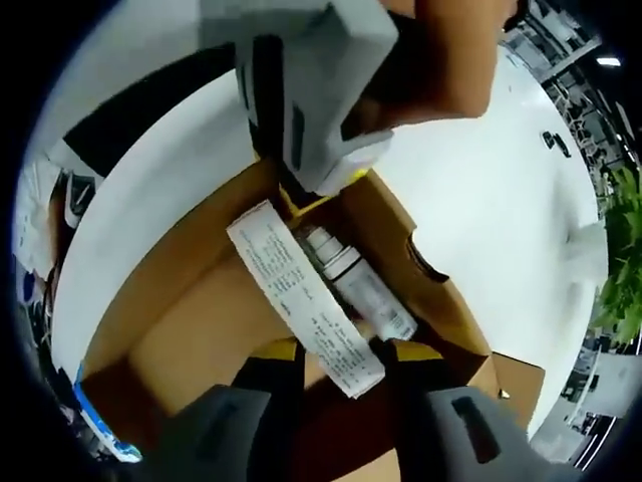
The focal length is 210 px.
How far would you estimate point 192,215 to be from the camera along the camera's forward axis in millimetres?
83

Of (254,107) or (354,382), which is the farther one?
(354,382)

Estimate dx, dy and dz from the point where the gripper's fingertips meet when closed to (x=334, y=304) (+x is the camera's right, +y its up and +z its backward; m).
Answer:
(-0.012, 0.026, 0.023)

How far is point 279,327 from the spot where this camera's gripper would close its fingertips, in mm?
67

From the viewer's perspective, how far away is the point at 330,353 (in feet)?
0.330

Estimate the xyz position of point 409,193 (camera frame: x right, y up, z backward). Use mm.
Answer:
(73, 52, -195)

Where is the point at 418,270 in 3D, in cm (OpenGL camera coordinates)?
(4.4, -1.3, -10.5)

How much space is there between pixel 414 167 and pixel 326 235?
12.7 cm

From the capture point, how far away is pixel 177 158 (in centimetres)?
15.9

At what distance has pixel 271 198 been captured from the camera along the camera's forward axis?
12.1cm

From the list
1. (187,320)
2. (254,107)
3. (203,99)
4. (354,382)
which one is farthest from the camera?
(203,99)

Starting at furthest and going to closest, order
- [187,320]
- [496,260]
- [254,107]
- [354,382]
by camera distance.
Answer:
[496,260], [187,320], [354,382], [254,107]

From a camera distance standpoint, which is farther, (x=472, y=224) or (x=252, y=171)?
(x=472, y=224)

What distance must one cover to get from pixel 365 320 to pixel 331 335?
55 millimetres

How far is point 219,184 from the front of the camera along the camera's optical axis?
0.542 ft

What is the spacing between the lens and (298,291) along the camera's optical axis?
0.102 m

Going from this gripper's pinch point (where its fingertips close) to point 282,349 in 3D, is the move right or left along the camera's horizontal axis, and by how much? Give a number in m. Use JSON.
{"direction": "left", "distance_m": 0.037}

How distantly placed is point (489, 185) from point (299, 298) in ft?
0.903

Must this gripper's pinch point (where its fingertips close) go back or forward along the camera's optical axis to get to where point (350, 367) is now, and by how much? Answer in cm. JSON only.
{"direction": "back", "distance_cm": 2.6}

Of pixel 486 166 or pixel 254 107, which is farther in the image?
pixel 486 166

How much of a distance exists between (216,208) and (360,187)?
74mm

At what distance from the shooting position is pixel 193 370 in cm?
14.0

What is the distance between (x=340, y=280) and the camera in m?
0.146

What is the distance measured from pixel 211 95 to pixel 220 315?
9.62 inches

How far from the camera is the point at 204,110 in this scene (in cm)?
16.9

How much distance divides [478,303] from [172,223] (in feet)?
1.096

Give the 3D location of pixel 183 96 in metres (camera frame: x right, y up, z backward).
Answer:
(-0.195, 0.190, -0.164)
